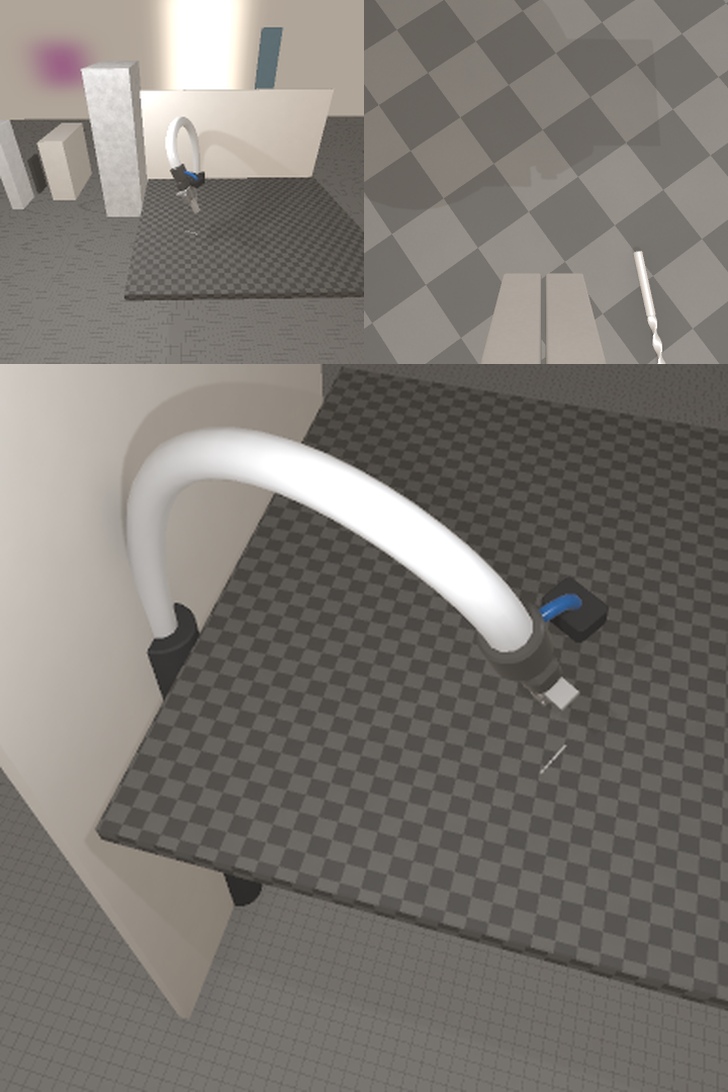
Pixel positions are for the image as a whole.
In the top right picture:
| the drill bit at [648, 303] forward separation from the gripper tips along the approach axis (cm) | 7 |
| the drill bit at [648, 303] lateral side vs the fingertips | right |
